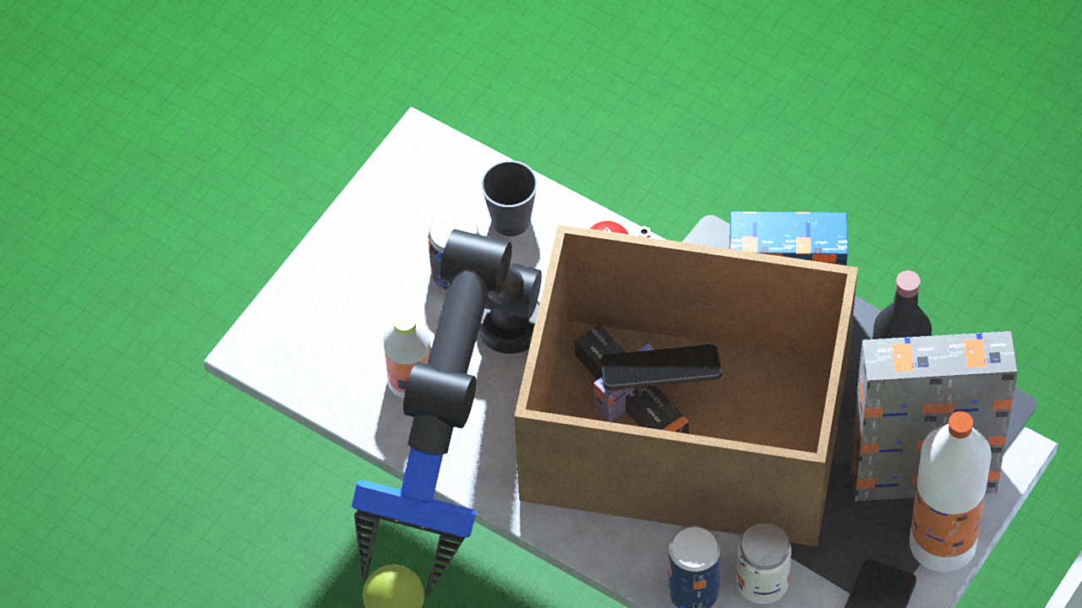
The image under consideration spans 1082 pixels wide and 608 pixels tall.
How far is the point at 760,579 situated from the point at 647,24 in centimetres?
167.1

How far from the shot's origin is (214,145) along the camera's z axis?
591.8cm

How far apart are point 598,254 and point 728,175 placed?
1164 millimetres

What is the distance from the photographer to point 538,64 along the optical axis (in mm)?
5993

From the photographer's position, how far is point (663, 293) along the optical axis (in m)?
4.78

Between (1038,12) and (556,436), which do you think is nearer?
(556,436)

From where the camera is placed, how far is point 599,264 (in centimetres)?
475.1

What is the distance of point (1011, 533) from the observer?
548.8 centimetres

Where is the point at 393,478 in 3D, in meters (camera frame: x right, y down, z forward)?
(-0.230, 0.273, 5.566)

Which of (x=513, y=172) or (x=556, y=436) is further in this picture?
(x=513, y=172)

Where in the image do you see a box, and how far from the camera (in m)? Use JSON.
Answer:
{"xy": [926, 401], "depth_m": 4.517}

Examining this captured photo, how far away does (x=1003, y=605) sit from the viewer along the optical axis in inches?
213.44

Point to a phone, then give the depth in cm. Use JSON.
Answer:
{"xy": [660, 366], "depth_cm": 473.2}

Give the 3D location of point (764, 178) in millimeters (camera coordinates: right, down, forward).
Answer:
(368, -206, 5857)

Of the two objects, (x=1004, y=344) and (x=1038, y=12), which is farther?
(x=1038, y=12)

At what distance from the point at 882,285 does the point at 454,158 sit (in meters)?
0.98

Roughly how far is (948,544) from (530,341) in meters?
0.65

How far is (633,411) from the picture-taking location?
15.673 ft

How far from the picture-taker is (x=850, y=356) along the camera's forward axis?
4.85m
